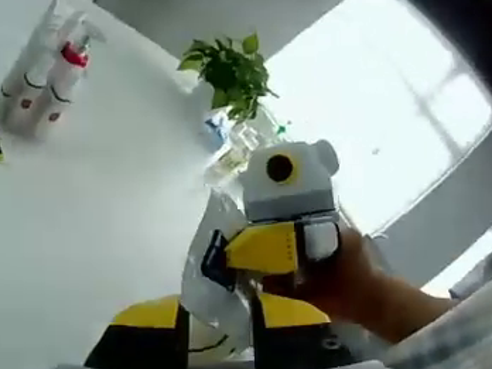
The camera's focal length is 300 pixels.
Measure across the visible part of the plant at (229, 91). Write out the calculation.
True span ≈ 34.1 cm
Edge pixels: (214, 41), (238, 120)
Apparent span = sqrt((238 - 214)^2 + (120 - 41)^2) = 83 px
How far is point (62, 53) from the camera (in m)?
0.325
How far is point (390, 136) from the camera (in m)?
2.148
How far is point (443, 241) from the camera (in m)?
1.887
